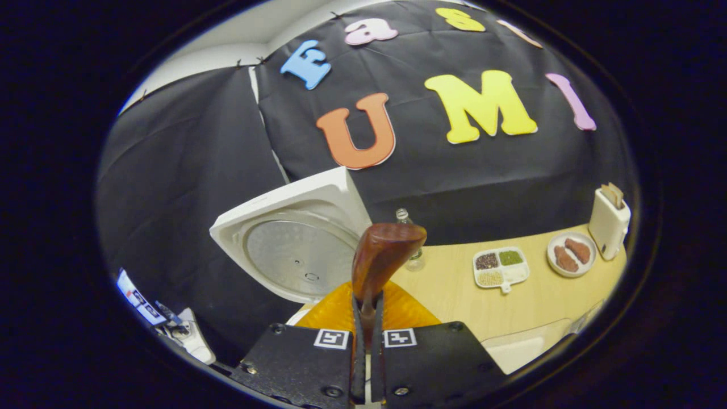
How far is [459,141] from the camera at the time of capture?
52.4cm

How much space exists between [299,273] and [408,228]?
0.661ft

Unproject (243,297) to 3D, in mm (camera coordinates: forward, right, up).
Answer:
(813, -754, -625)

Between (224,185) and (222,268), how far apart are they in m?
0.552

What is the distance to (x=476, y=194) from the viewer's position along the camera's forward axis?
1.816ft

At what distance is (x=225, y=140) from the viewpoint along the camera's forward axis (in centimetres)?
63.5

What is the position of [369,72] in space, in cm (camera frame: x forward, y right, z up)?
(52.6, 1.9, 60.8)

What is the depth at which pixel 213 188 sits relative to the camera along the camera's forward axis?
70.1 centimetres

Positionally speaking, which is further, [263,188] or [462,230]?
[263,188]

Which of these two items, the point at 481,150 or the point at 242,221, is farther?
the point at 481,150

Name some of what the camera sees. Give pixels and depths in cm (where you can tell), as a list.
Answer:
- toaster (609,221)
- cooker lid (295,250): 20.0 cm
- small bottle (415,263): 51.6 cm

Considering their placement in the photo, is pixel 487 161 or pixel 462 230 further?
pixel 462 230

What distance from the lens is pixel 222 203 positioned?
2.367 feet

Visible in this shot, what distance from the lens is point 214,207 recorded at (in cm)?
72.9

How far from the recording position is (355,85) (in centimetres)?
56.3

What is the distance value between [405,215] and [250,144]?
0.727m

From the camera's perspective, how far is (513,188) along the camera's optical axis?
0.476 meters

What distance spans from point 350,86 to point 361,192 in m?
0.510
